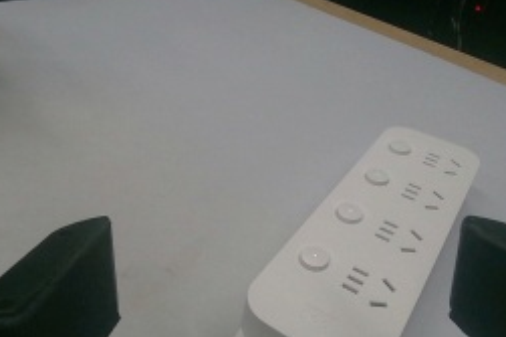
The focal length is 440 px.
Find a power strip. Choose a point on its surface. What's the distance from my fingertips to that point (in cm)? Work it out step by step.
Where the fingertips would meet: at (271, 237), depth ~ 11.2 cm
Power strip: at (369, 245), depth ~ 22.5 cm
Forward = object depth - fingertip depth = 22.5 - 11.2 = 11.3 cm
Right of the fingertips ~ 5.9 cm
Down from the fingertips ~ 1.1 cm
Total distance = sqrt(forward**2 + right**2 + down**2) = sqrt(11.3**2 + 5.9**2 + 1.1**2) = 12.8 cm
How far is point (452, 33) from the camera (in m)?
1.826
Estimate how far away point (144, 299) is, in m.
0.229
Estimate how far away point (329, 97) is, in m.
0.417
